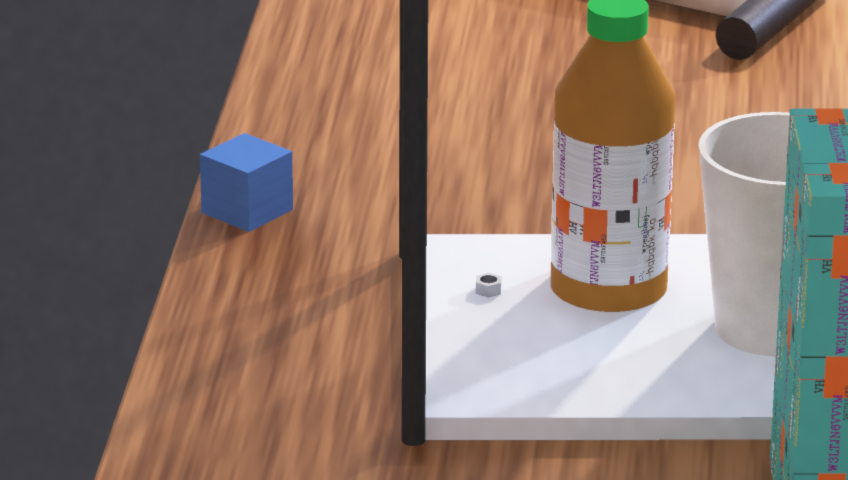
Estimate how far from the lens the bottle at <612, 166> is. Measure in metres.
1.80 m, roughly.

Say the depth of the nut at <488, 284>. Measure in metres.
I'd estimate 1.84 m.

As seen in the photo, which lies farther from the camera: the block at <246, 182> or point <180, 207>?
Point <180, 207> is further.

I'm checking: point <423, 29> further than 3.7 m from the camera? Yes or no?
no

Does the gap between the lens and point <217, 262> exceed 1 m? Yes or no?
yes

